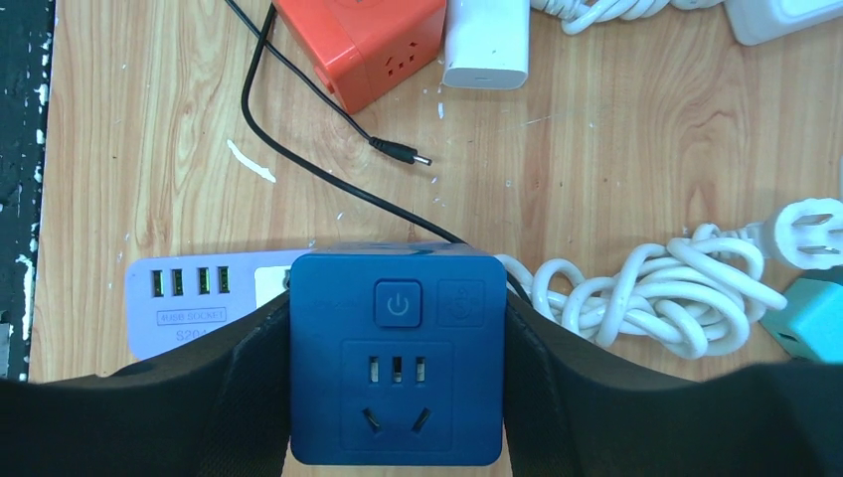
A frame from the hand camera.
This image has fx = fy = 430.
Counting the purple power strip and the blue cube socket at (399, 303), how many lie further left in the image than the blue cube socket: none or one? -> one
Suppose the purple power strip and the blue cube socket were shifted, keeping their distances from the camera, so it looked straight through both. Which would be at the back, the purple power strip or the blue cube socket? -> the purple power strip
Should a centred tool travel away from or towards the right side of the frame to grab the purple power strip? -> away from
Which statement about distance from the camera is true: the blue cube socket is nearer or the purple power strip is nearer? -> the blue cube socket is nearer
